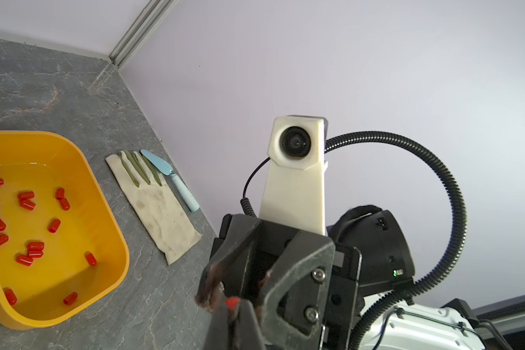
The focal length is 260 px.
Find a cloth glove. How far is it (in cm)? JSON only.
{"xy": [147, 190], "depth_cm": 58.1}
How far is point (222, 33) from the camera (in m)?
0.672
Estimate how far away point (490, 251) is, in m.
0.551
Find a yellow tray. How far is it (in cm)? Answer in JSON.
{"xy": [40, 163], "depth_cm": 42.7}
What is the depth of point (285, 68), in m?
0.632
